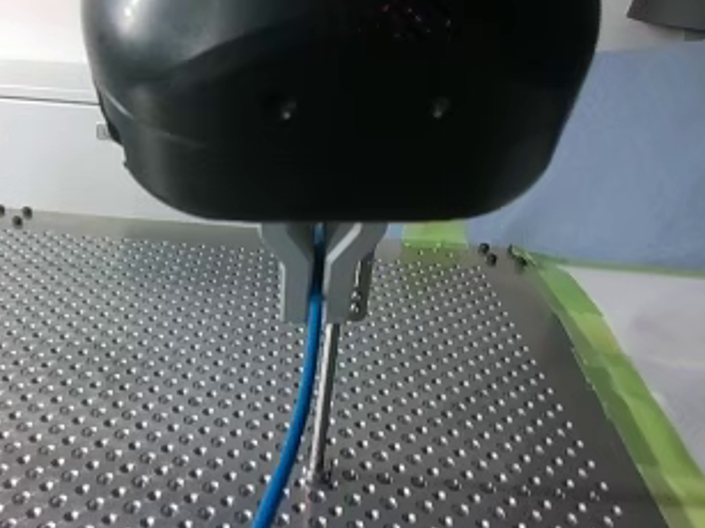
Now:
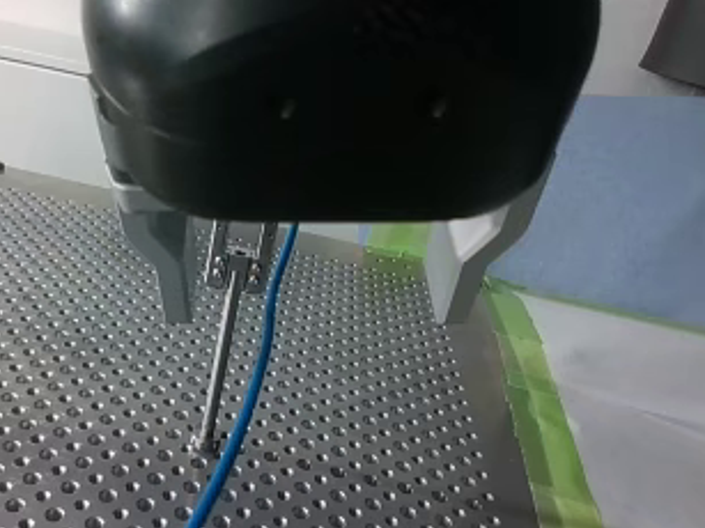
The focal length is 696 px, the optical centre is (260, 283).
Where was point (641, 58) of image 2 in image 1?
[629, 8]
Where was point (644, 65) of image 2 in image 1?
[632, 15]
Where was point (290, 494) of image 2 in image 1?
[414, 516]
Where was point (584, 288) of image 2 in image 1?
[618, 249]
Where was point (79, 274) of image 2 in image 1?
[139, 314]
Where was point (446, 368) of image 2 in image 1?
[521, 357]
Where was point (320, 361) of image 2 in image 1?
[398, 369]
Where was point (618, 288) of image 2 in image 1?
[652, 244]
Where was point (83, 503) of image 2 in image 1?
out of view
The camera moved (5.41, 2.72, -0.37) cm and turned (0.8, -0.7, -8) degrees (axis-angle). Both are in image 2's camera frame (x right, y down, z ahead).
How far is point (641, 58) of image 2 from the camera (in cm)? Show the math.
Same point in image 1: (629, 8)
Lens distortion: small
Corrected for the turn = (629, 8) rotated by (-0.8, 0.7, 8) degrees = (672, 72)
Shift in x = 672 - 641 = 31 px
Pixels from centre = 672 - 260 = 412 px
Depth = (focal length · move right - pixels from centre · move ahead) / shift = (696 · 5.41 - 412 · (-0.37)) / 31 = (3765.36 - (-152.44)) / 31 = 3917.8 / 31 = 126.4 cm
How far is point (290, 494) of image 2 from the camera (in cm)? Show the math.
Same point in image 1: (414, 516)
Lens distortion: small
Corrected for the turn = (414, 516) rotated by (-0.8, 0.7, 8) degrees = (389, 547)
Shift in x = 389 - 290 = 99 px
Pixels from centre = 389 - 260 = 129 px
Depth = (focal length · move right - pixels from centre · move ahead) / shift = (696 · 5.41 - 129 · (-0.37)) / 99 = (3765.36 - (-47.73)) / 99 = 3813.09 / 99 = 38.5 cm
